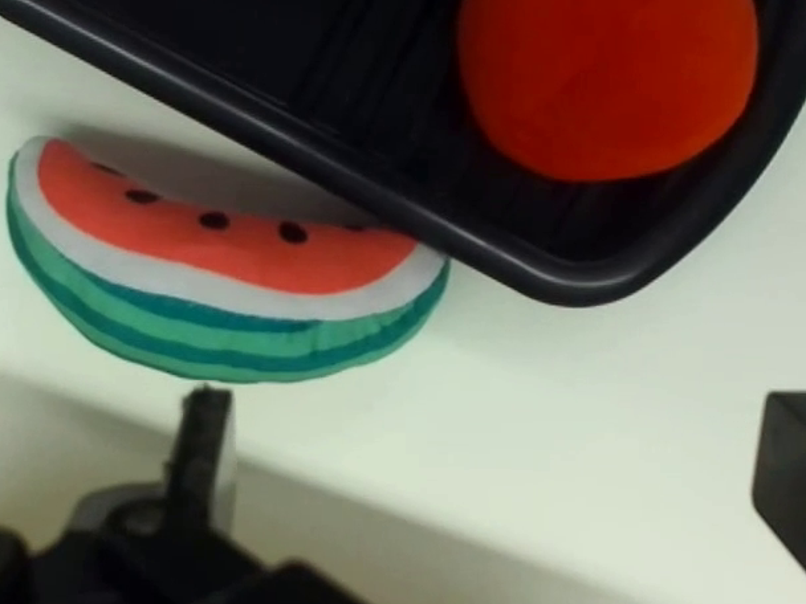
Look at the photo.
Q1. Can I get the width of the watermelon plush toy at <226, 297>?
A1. About 48 millimetres

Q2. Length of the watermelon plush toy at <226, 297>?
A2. About 119 millimetres

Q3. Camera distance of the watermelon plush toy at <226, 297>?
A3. About 260 millimetres

